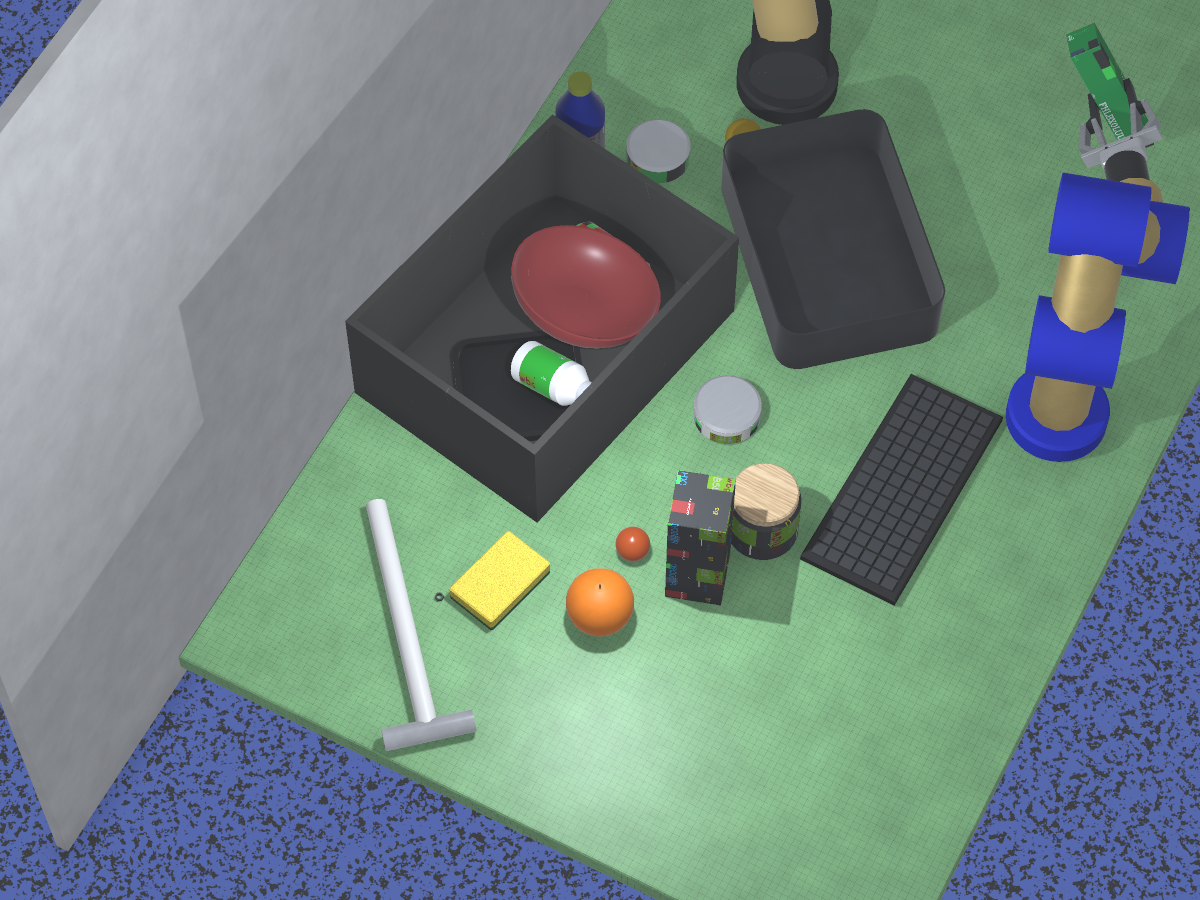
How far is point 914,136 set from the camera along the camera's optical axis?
4136 millimetres

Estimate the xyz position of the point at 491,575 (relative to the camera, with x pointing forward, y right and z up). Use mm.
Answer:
(3778, -132, -153)

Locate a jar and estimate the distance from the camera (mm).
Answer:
(765,511), 3738 mm

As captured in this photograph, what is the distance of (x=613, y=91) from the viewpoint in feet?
13.69

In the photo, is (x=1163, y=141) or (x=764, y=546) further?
(x=1163, y=141)

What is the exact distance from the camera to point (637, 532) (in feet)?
12.43

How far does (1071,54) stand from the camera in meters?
3.94

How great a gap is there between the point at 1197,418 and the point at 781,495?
1470 millimetres

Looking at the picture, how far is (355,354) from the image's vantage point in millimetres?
3844

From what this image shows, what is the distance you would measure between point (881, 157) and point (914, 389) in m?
0.36

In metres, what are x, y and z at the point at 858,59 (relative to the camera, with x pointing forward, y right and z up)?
(4.200, 0.350, 0.529)

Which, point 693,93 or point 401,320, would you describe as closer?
point 401,320

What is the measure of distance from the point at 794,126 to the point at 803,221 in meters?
0.12

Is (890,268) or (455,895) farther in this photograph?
(455,895)

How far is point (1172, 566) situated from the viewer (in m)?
4.88

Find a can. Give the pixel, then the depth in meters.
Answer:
(659, 150), 4.082 meters

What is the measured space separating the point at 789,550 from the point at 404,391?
514 mm

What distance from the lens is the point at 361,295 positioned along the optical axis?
480.5 cm

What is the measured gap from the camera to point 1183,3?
13.936 feet
